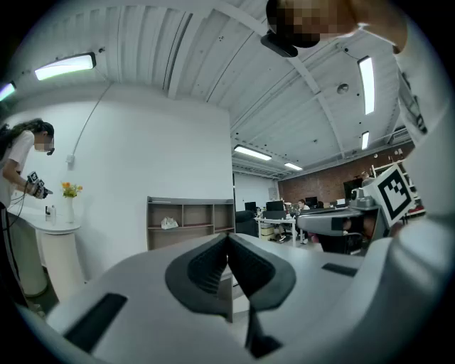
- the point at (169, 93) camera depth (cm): 107.5
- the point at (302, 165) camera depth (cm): 405.9
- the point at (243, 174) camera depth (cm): 415.5
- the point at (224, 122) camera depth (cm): 156.6
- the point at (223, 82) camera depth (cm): 119.6
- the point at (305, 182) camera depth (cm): 413.5
